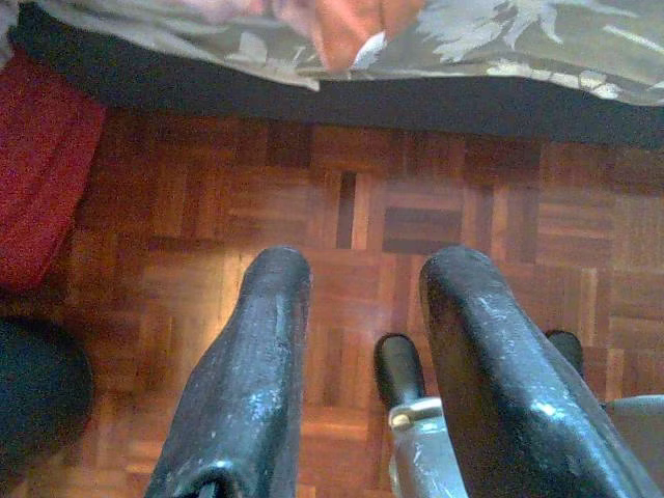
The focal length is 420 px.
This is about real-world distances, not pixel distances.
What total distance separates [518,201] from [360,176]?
26.0 cm

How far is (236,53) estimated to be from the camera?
1.295ft

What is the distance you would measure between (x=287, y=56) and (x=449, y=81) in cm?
16.7

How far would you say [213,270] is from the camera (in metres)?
0.672

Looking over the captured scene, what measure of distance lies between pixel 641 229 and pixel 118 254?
85.4 centimetres

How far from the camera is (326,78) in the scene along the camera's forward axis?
425mm

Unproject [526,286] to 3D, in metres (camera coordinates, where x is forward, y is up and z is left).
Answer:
(0.667, -0.061, -0.306)

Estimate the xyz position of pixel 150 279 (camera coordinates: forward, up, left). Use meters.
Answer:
(0.670, -0.049, 0.298)

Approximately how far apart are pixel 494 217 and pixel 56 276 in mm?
715

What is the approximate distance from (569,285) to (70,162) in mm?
786

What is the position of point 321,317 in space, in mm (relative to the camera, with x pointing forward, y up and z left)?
(664, -110, 23)

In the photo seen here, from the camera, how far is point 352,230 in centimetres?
67.6

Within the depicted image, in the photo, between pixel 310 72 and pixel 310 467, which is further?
pixel 310 467

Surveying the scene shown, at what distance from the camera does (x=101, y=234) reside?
26.40 inches

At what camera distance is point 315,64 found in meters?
0.400

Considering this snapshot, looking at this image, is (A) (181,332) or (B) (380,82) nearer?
(B) (380,82)

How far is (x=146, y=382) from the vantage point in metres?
0.661

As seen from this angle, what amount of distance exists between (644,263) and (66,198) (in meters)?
0.910

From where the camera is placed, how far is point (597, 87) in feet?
1.310

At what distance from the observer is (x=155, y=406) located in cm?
65.8
